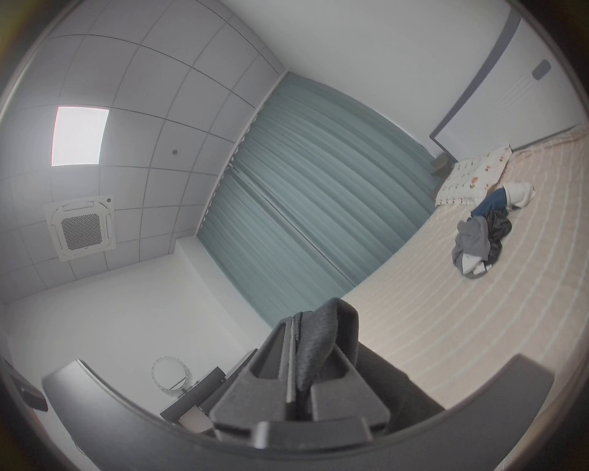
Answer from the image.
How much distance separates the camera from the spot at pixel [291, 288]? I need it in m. 2.226 m
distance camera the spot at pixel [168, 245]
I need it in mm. 2539 mm
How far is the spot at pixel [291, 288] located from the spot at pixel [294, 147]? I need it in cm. 189.5 cm
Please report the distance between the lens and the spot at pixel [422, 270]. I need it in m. 0.741 m
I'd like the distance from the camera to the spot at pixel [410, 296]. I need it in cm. 67.8 cm
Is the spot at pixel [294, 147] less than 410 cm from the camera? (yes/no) Yes
